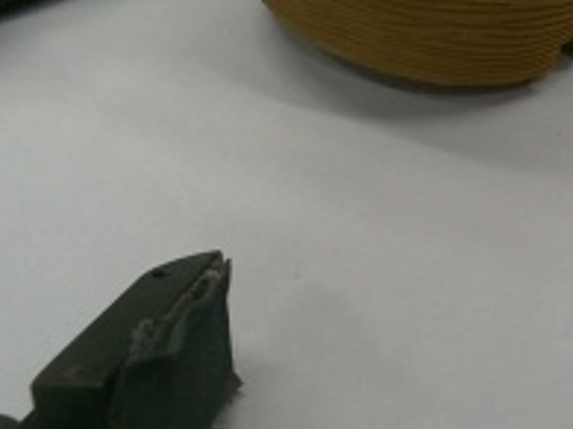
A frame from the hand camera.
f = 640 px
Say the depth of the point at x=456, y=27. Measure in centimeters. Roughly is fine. About 12 cm
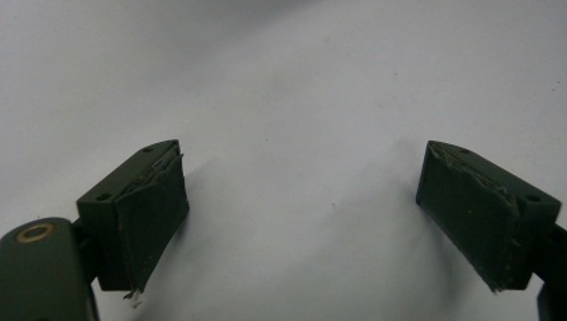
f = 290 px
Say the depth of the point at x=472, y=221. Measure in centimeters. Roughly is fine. About 7 cm
